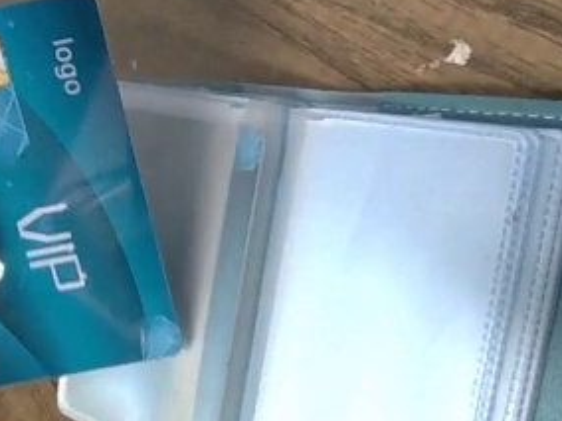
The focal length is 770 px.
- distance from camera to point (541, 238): 13 centimetres
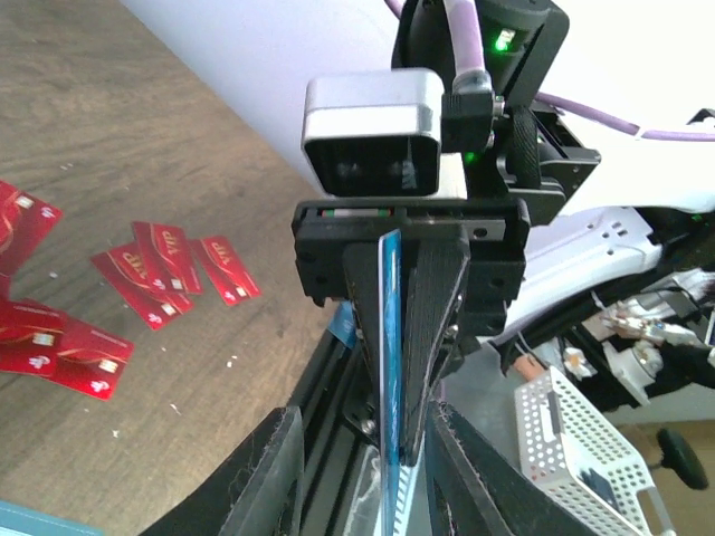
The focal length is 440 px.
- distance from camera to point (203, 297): 44 centimetres
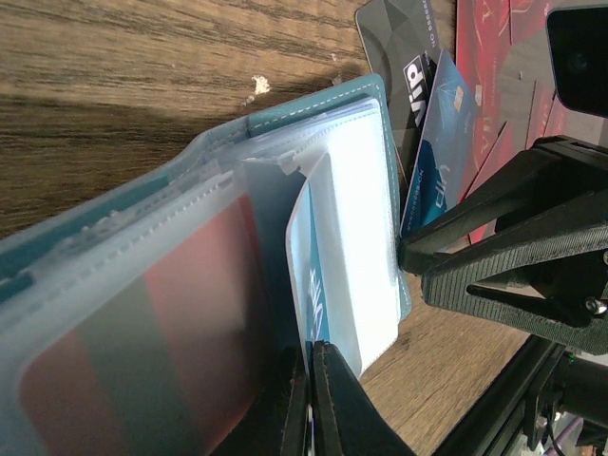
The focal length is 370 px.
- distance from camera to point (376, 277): 14 centimetres
